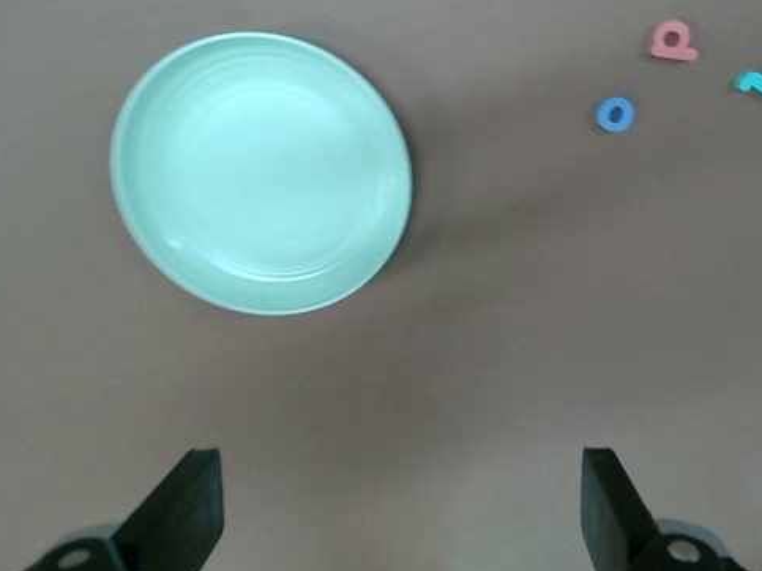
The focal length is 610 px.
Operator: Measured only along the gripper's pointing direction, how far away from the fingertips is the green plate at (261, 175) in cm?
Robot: 27.6 centimeters
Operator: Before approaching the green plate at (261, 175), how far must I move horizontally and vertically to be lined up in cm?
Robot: 11.8 centimeters to the left / 7.7 centimeters up
